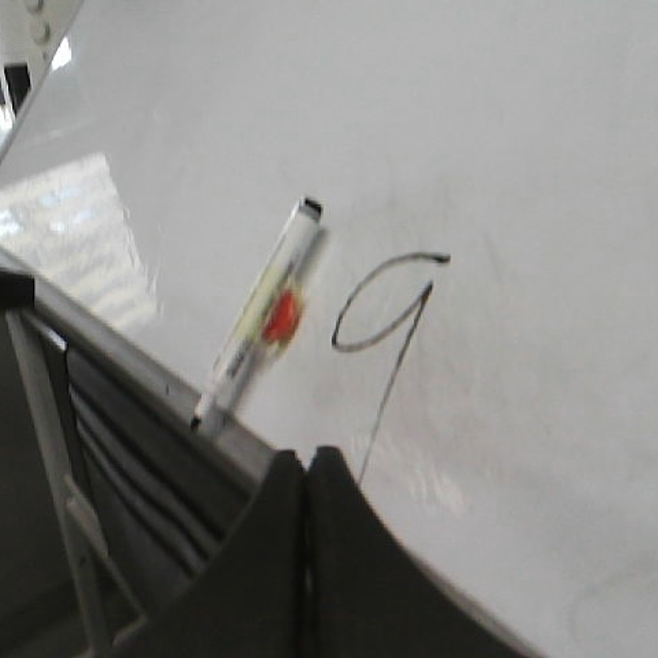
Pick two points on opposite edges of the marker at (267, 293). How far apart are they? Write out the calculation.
Physical size ≈ 14.8 cm
Endpoints: (199, 425), (316, 201)
Size in pixels = √((316 - 199)² + (425 - 201)²) = 253 px
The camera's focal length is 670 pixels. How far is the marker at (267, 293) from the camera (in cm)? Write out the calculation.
Depth = focal length × physical size / size in pixels = 670 × 14.8 / 253 = 39.2 cm
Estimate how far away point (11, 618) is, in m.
1.283
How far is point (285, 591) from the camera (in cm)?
7.2
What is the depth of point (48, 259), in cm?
64.0
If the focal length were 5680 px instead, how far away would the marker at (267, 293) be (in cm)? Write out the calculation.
Depth = focal length × physical size / size in pixels = 5680 × 14.8 / 253 = 332.3 cm
